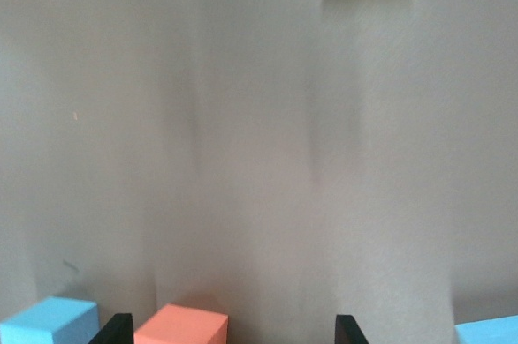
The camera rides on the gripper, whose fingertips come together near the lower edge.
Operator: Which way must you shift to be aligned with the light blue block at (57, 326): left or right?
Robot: Left.
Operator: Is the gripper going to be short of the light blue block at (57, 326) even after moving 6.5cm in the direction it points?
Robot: Yes.
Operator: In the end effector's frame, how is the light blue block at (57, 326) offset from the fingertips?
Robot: 16.9cm to the left, 6.0cm down and 13.7cm forward.
